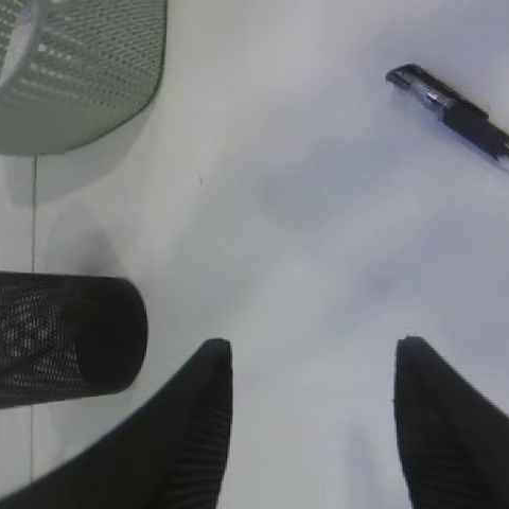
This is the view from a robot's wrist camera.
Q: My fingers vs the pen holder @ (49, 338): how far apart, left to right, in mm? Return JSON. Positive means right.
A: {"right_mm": -146}
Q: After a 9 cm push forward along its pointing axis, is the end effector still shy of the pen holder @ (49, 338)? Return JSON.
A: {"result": true}
